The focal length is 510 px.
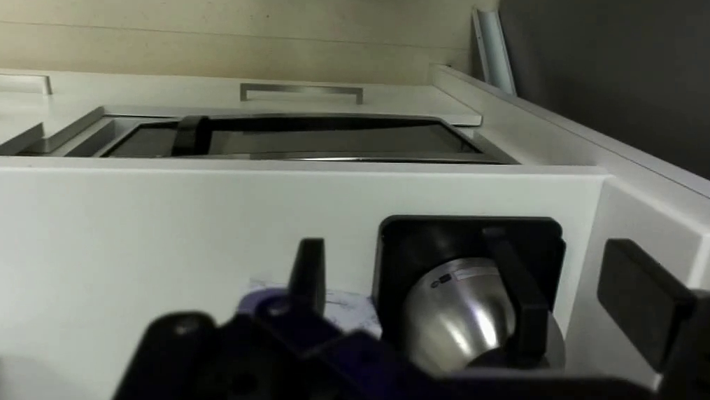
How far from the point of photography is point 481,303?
1.719ft

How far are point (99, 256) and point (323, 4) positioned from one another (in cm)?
98.5

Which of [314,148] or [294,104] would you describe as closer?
[314,148]

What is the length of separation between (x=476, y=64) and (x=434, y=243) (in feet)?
3.07

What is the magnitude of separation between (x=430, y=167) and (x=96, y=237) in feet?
1.19

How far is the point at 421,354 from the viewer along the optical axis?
1.747 feet

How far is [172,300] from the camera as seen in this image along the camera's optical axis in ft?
1.90

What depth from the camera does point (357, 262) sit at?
58.8cm

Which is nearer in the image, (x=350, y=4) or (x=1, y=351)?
(x=1, y=351)

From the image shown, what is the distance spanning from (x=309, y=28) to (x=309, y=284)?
4.311 feet

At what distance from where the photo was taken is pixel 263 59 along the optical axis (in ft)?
4.47

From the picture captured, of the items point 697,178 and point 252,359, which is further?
point 697,178

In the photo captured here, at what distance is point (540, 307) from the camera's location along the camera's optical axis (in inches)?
17.23

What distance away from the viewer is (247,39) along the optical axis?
134.1 cm

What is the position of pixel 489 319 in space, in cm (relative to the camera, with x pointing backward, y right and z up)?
(-51.1, 13.4, -11.9)

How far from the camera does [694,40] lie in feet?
2.53

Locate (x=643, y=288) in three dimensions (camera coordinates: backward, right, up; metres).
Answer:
(-0.135, 0.077, -0.024)
